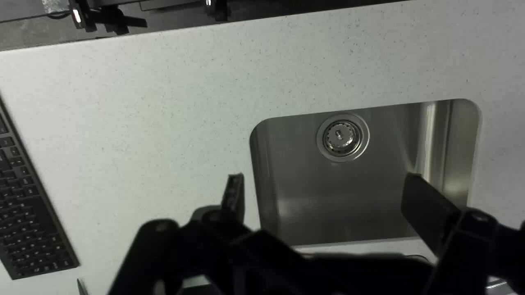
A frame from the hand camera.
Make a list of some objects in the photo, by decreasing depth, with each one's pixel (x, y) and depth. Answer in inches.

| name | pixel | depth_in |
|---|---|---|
| black keyboard | [33, 241] | 22.7 |
| stainless steel sink | [338, 176] | 20.9 |

